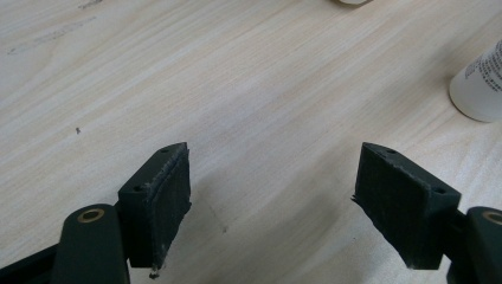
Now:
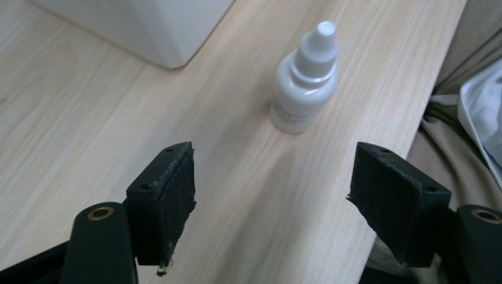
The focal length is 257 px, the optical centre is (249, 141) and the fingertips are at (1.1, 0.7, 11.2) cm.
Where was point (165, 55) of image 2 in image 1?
out of view
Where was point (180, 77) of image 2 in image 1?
[347, 16]
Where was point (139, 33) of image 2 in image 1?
out of view
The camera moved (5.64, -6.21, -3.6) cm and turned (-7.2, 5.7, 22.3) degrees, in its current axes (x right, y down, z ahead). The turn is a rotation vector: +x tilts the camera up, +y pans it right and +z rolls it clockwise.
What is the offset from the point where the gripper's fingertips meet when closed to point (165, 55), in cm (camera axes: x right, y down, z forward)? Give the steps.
In image 1: out of view, so can't triangulate
Depth by eye ≈ 16.0 cm
Right of the camera = (x − centre x) × depth ÷ focal length = (165 − 249) × 16.0 ÷ 257 = -5.2 cm
Down from the camera = (y − centre y) × depth ÷ focal length = (55 − 141) × 16.0 ÷ 257 = -5.4 cm
Offset = (right, down, depth) − fingertips = (-5.2, -5.4, 16.0) − (1.1, 0.7, 11.2) = (-6.3, -6.1, 4.8) cm
Between the fingers? no
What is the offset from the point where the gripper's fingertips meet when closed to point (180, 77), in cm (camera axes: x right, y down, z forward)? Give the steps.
In image 1: (347, 16)
Lens distortion: small
Without the rotation = (347, 16) rotated by (7.2, -5.7, -22.3) degrees = (262, -48)
Shift in y = -48 − 77 = -125 px
Pixels from centre = -48 − 141 = -189 px
Depth = (focal length × move down − pixels from centre × move ahead) ÷ shift = (257 × (-6.21) − (-189) × (-3.6)) ÷ (-125) = (-1595.97 − 680.4) ÷ (-125) = -2276.37 ÷ (-125) = 18.2 cm
Right of the camera = (x − centre x) × depth ÷ focal length = (180 − 249) × 18.2 ÷ 257 = -4.9 cm
Down from the camera = (y − centre y) × depth ÷ focal length = (77 − 141) × 18.2 ÷ 257 = -4.5 cm
Offset = (right, down, depth) − fingertips = (-4.9, -4.5, 18.2) − (1.1, 0.7, 11.2) = (-6.0, -5.2, 7.0) cm
Between the fingers? no
